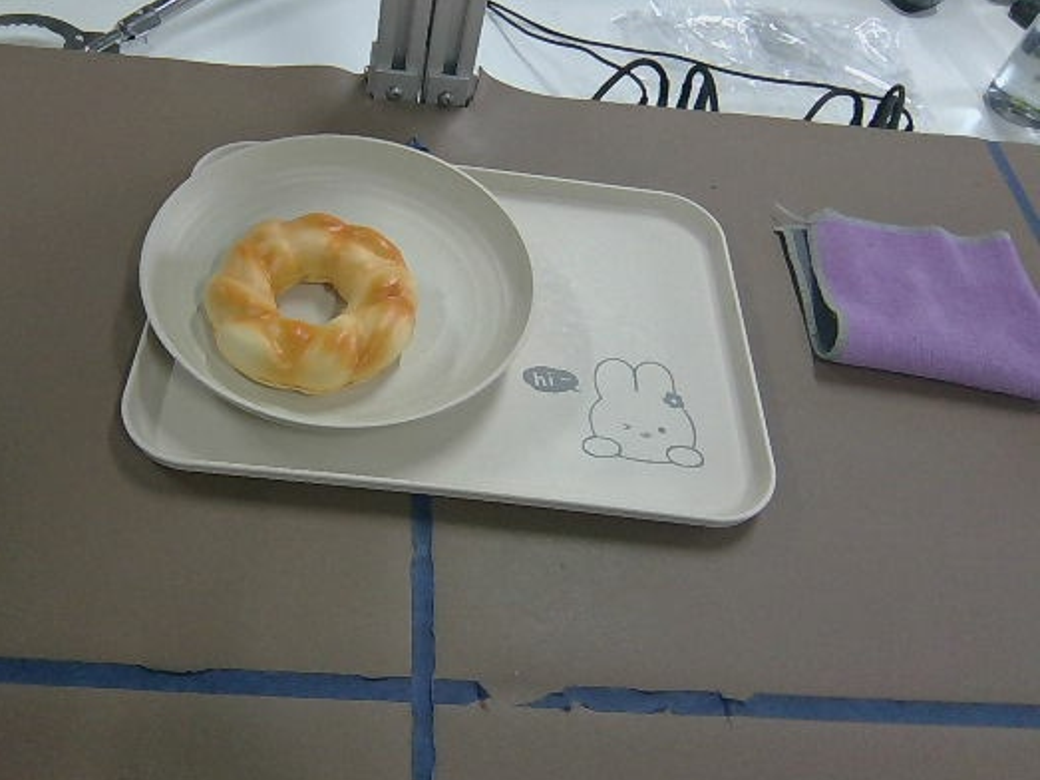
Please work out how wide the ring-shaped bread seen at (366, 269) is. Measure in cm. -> Approx. 10.1 centimeters
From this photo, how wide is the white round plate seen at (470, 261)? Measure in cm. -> Approx. 19.6 centimeters
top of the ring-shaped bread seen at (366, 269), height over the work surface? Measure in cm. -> Approx. 3.5 centimeters
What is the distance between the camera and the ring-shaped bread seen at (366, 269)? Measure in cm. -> Approx. 46.0 centimeters
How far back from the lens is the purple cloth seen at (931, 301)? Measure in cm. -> Approx. 51.8 centimeters
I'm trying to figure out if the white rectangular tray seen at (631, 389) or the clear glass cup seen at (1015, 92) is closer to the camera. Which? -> The white rectangular tray
